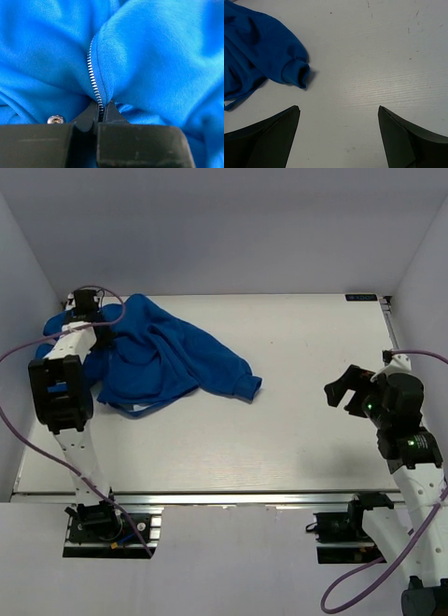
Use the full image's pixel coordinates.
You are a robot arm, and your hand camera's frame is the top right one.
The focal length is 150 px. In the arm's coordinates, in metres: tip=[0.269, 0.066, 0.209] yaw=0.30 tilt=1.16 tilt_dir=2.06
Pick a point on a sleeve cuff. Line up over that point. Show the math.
Sleeve cuff: at (298, 73)
Spot straight below the gripper: (377, 119)
Gap right in the image ≈ -0.193 m
Gap up in the image ≈ 0.120 m
Image right, in the arm's axes = (cos(yaw), sin(yaw)) = (cos(0.30), sin(0.30)) = (0.955, 0.296)
Image up, in the arm's axes = (-sin(yaw), cos(yaw)) = (-0.296, 0.955)
Move = gap right * image right + gap up * image up = -0.193 * (0.955, 0.296) + 0.120 * (-0.296, 0.955) = (-0.220, 0.057) m
New position = tip + move = (0.269, 0.066) + (-0.220, 0.057) = (0.049, 0.123) m
Length of the move = sqrt((-0.220)^2 + 0.057^2) = 0.227 m
Already lined up (within 0.02 m)? 0.227 >= 0.02, so no
